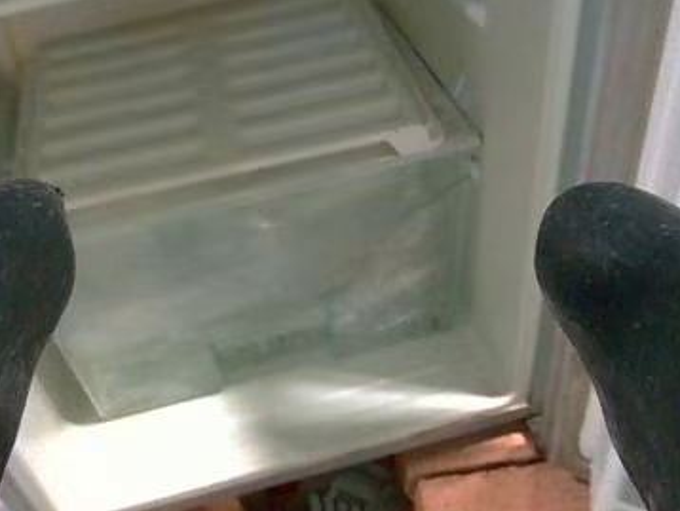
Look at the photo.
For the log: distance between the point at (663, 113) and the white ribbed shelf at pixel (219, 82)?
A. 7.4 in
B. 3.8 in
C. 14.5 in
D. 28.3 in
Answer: C. 14.5 in
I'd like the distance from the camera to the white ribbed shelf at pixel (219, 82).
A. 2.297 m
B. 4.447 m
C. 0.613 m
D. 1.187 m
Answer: C. 0.613 m
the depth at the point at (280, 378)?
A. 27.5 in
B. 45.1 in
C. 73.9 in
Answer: A. 27.5 in
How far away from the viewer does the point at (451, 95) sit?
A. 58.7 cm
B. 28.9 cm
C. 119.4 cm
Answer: A. 58.7 cm
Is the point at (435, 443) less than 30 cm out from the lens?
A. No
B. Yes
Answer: A. No
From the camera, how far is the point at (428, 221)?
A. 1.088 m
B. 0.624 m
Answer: B. 0.624 m
